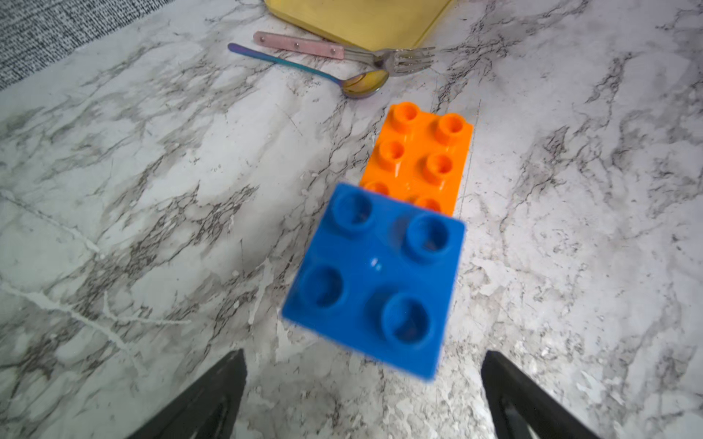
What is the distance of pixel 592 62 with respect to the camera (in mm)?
266

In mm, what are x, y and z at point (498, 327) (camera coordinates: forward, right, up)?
(173, 98, -69)

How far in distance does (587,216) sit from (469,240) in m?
0.102

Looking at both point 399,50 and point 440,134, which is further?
point 399,50

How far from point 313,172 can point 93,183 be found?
19.8 cm

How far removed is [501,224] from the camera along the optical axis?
201mm

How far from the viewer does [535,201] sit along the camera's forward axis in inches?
8.18

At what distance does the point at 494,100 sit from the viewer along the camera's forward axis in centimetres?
24.9

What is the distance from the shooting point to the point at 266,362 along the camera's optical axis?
168 mm

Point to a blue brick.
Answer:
[375, 281]

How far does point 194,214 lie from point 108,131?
0.135 meters

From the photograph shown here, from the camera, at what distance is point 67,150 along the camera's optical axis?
23.3 cm

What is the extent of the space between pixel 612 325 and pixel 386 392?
166 millimetres

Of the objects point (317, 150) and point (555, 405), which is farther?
point (317, 150)

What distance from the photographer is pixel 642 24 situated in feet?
0.941

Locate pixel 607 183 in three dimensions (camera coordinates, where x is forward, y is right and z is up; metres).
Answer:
(0.213, 0.216, 0.034)

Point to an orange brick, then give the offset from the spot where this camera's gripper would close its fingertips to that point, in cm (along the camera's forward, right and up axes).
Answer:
(418,151), offset (-1.7, 1.9, 7.2)

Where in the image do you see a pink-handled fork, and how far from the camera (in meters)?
(300,45), 0.272 meters

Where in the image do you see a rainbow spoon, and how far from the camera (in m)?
[304, 68], 0.264 m

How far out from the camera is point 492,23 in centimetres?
29.1

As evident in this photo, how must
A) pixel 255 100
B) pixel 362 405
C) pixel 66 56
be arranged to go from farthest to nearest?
pixel 66 56, pixel 255 100, pixel 362 405
